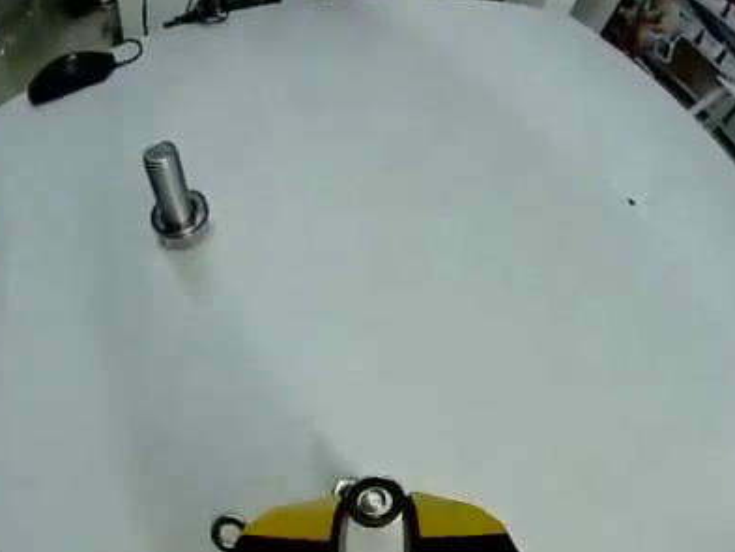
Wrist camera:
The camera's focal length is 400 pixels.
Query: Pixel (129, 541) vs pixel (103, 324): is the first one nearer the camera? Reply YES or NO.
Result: YES.
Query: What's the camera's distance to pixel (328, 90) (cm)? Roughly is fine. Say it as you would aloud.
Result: Thirty-four centimetres.
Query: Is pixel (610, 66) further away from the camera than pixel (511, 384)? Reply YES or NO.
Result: YES.
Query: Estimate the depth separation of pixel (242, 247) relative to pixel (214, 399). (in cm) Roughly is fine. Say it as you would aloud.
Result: Five centimetres.
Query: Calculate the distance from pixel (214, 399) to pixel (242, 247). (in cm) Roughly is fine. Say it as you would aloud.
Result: Nine centimetres.
